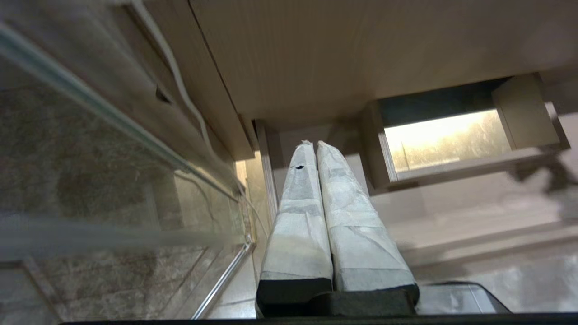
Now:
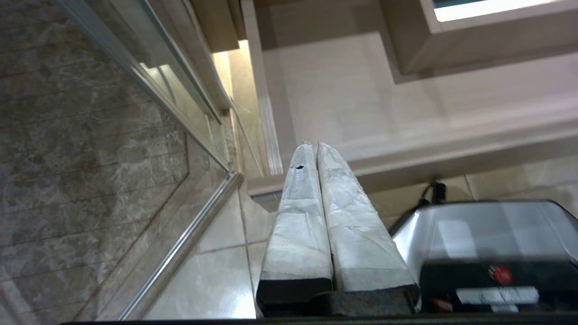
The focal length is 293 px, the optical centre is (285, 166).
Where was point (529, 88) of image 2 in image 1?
[466, 198]
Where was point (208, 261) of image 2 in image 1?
[229, 311]
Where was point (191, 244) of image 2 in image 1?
[216, 300]
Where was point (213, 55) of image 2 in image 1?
[234, 163]
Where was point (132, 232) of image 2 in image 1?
[170, 289]
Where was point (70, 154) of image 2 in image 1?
[119, 223]
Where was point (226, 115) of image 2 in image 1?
[242, 195]
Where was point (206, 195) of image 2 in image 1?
[227, 261]
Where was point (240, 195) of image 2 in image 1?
[253, 258]
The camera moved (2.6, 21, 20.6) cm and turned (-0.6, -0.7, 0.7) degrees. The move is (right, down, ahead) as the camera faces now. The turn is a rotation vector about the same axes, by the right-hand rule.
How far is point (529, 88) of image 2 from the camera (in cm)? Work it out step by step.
In image 1: (466, 198)
Lens distortion: small
Without the rotation = (466, 198) rotated by (0.6, 0.7, -0.7) degrees = (471, 193)
Disparity in y = 193 - 88 = 105 px
Pixels from centre = 193 - 166 = 27 px
Depth = (focal length · move down - pixels from centre · move ahead) / disparity = (293 · 21 - 27 · 20.6) / 105 = (6153 - 556.2) / 105 = 5596.8 / 105 = 53.3 cm
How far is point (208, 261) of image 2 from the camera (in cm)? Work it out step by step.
In image 1: (229, 311)
Lens distortion: small
Without the rotation = (229, 311) rotated by (0.6, 0.7, -0.7) degrees = (235, 308)
Disparity in y = 308 - 261 = 47 px
Pixels from centre = 308 - 166 = 142 px
Depth = (focal length · move down - pixels from centre · move ahead) / disparity = (293 · 21 - 142 · 20.6) / 47 = (6153 - 2925.2) / 47 = 3227.8 / 47 = 68.7 cm
